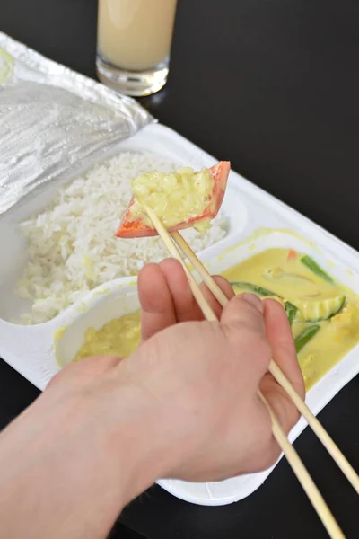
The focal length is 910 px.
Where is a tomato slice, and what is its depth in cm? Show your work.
Location: (206, 214)
Endpoints: (118, 237), (226, 185)
Size in the image = √((226 − 118)² + (237 − 185)²) = 120 px
Physical size ≈ 6.1 cm
Depth = focal length × physical size / size in the image = 910 × 6.1 / 120 = 46.3 cm
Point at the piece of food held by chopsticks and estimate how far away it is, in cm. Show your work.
Location: (175, 200)
Endpoints: (116, 233), (227, 179)
Size in the image = √((227 − 116)² + (233 − 179)²) = 123 px
Physical size ≈ 6.2 cm
Depth = focal length × physical size / size in the image = 910 × 6.2 / 123 = 45.9 cm
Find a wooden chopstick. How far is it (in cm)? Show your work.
Location: (275, 422)
Endpoints: (141, 201), (340, 538)
Size in the image = √((340 − 141)² + (538 − 201)²) = 391 px
Physical size ≈ 15.5 cm
Depth = focal length × physical size / size in the image = 910 × 15.5 / 391 = 36.1 cm
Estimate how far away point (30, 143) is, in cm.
58.5
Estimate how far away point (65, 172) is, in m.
0.587
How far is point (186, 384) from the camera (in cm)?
35.7
